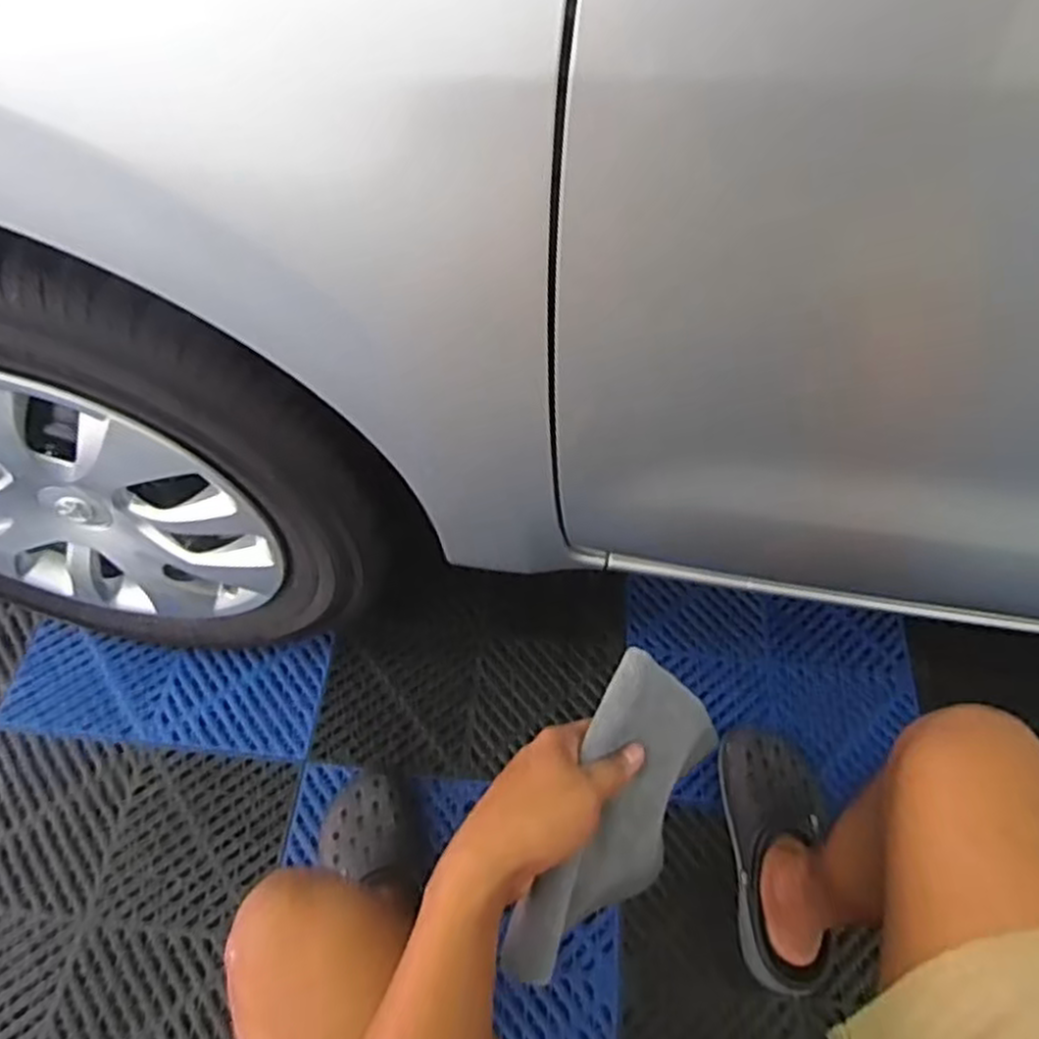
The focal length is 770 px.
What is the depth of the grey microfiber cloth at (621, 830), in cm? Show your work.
Endpoints: (672, 673), (534, 987)
Physical size ≈ 22.9 cm
Size in the image = √((672 − 534)² + (987 − 673)²) = 343 px
Distance from the camera = focal length × physical size / size in the image = 770 × 22.9 / 343 = 51.4 cm
